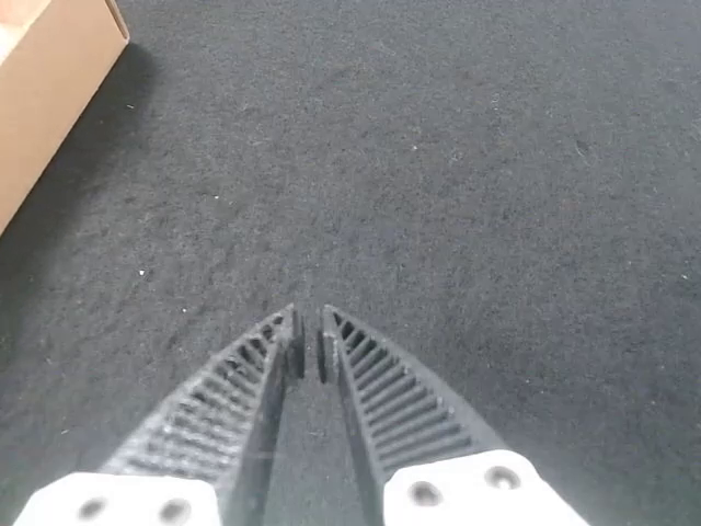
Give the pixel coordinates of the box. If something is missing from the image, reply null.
x=44, y=77
